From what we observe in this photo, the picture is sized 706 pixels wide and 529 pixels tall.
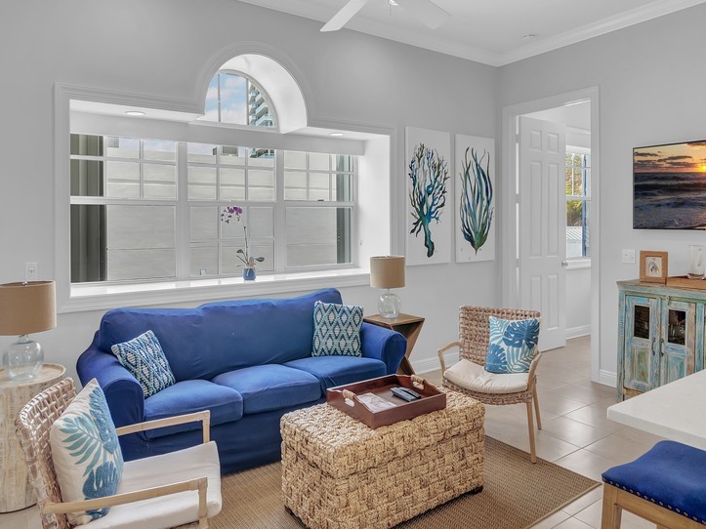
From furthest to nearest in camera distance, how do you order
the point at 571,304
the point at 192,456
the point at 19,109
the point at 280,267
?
the point at 571,304, the point at 280,267, the point at 19,109, the point at 192,456

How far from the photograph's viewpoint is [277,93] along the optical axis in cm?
435

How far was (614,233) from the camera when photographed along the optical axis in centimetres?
467

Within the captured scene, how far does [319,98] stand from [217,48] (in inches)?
36.6

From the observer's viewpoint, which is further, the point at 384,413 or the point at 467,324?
the point at 467,324

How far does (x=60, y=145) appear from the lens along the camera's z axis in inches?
124

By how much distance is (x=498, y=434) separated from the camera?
369cm

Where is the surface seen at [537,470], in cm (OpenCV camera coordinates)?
(105, 117, 317)

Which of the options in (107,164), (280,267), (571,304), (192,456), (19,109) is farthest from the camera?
(571,304)

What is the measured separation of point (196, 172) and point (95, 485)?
275cm

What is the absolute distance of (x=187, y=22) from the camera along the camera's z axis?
3.60 metres

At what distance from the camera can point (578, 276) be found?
21.5 feet

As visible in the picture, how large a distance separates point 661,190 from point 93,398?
4296 mm

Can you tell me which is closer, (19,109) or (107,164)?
(19,109)

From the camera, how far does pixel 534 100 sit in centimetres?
527

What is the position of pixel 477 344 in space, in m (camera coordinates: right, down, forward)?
(0.91, 0.57, 3.98)

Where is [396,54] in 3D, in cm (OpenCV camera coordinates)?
(40, -194, 477)

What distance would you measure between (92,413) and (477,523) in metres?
1.82

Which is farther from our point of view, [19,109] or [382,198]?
[382,198]

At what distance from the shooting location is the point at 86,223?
366cm

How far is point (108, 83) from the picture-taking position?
10.9 ft

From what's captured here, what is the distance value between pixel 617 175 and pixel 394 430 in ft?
11.0

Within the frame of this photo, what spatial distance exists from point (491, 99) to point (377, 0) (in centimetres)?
201
